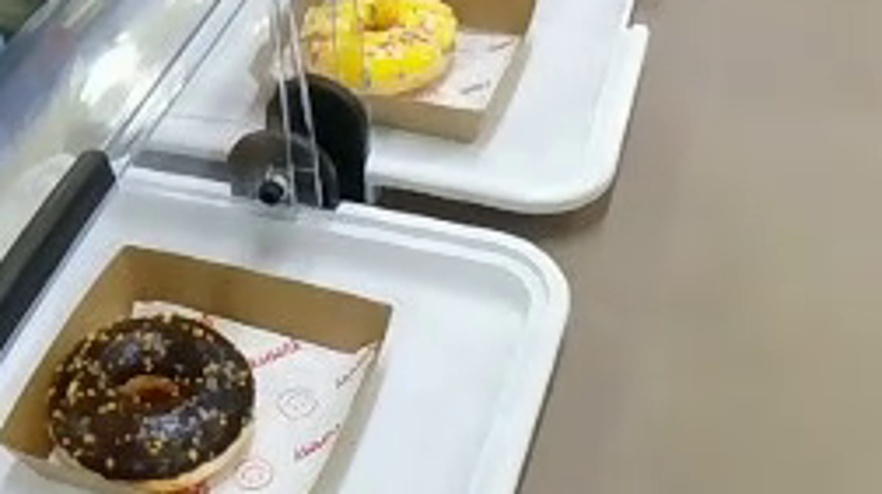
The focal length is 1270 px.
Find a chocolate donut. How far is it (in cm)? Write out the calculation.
Location: (155, 394)
Endpoints: (50, 404), (253, 404)
Size in pixels = 253 - 50 = 203 px
Actual size ≈ 9.0 cm
Distance from the camera = focal length * actual size / size in pixels = 1270 * 9.0 / 203 = 56.3 cm
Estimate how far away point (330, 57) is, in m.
0.704
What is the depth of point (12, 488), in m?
0.549
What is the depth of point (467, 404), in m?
0.572
